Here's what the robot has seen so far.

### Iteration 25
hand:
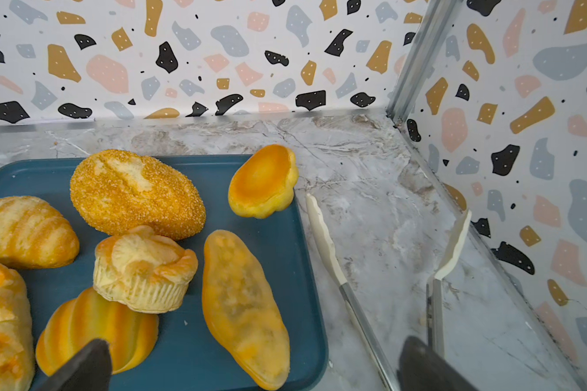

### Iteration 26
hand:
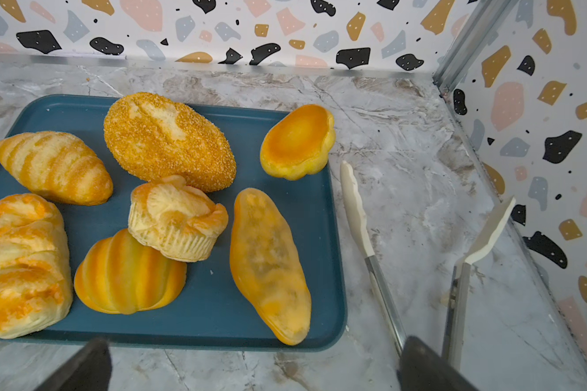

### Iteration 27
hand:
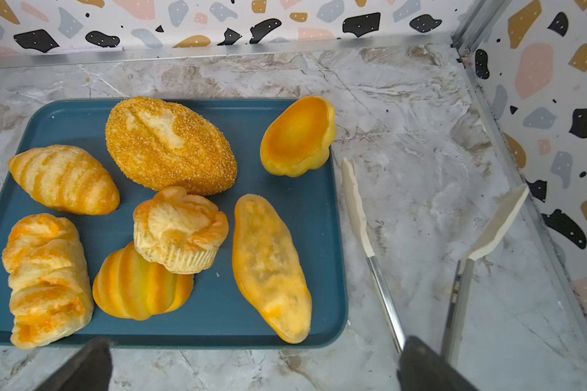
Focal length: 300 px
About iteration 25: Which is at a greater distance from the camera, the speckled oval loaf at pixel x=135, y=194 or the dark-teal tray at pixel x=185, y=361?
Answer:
The speckled oval loaf is more distant.
